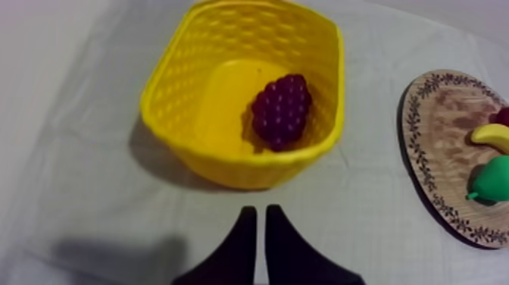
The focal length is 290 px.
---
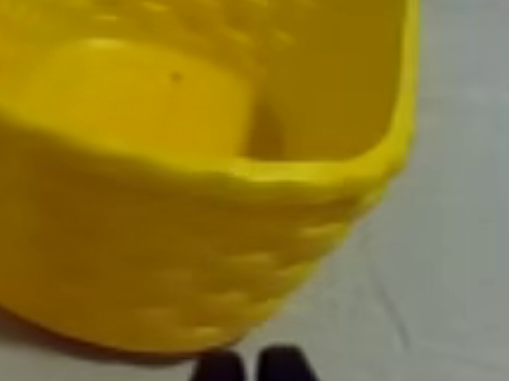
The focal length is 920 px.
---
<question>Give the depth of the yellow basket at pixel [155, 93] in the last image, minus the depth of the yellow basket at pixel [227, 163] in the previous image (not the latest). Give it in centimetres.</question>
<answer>21.9</answer>
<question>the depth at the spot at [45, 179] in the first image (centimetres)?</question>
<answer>33.3</answer>
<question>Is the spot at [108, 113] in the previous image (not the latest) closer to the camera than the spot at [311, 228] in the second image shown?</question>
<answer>no</answer>
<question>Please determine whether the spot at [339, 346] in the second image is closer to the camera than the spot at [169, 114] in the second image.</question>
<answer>yes</answer>
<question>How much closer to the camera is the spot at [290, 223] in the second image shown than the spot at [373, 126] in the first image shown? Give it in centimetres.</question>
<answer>9.9</answer>
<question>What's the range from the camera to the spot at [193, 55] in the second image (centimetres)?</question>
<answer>47.8</answer>
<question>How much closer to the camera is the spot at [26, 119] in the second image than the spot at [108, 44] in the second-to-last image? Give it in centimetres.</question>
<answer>18.8</answer>
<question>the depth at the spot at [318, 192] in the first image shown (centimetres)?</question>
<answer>33.8</answer>
